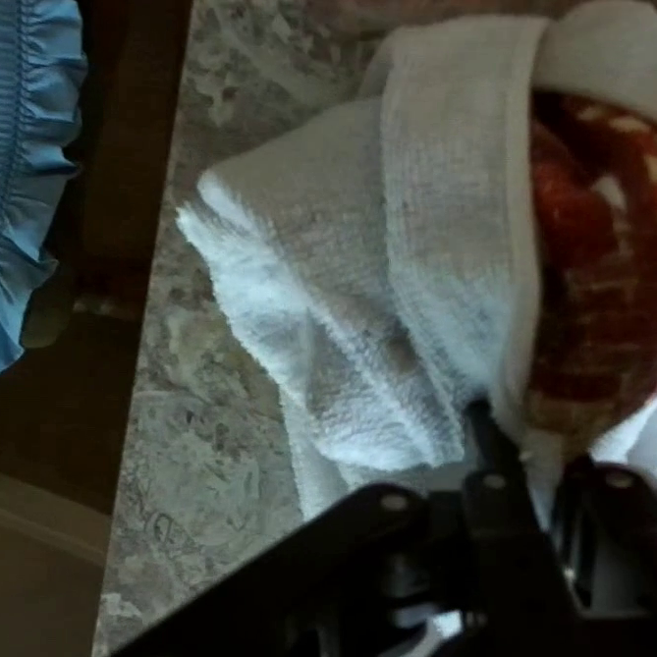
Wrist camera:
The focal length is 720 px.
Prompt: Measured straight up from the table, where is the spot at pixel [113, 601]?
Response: It's 0mm up.

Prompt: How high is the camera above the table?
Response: It's 241mm up.

